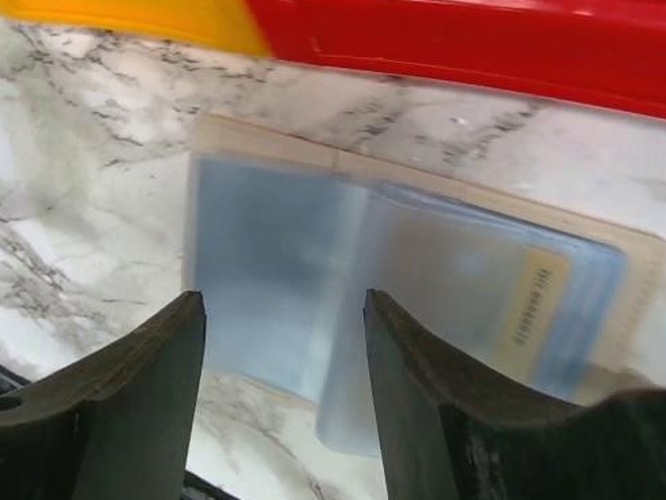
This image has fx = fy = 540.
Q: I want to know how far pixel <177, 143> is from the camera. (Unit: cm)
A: Maybe 20.9 cm.
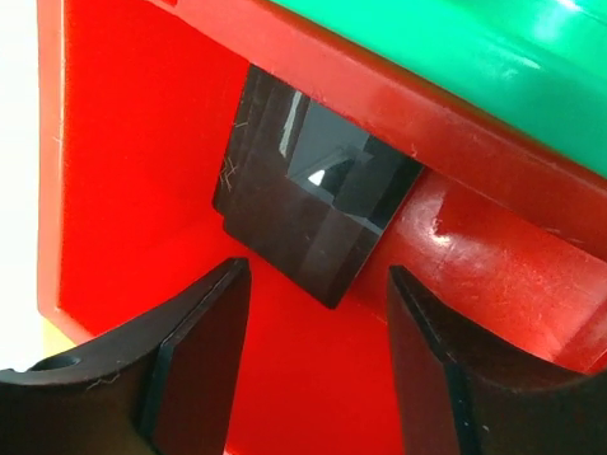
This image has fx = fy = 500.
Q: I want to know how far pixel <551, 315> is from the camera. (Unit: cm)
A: Maybe 15.2 cm.
